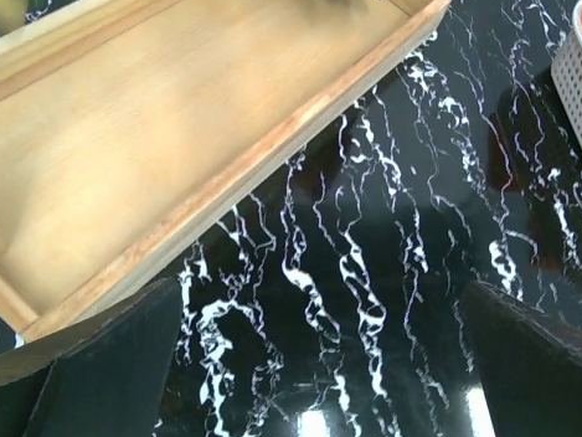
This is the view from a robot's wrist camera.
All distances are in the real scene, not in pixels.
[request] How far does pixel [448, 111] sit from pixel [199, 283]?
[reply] around 13.9in
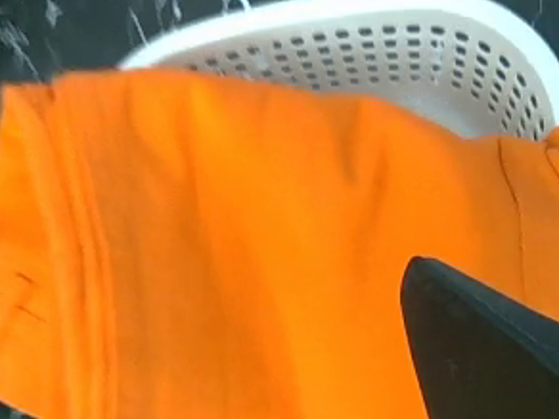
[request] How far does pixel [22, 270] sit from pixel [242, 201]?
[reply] around 4.3in
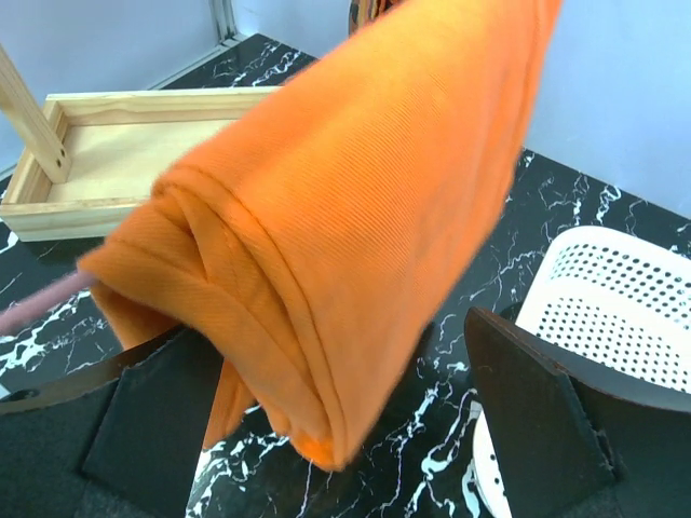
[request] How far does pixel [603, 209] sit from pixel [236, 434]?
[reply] around 23.1in
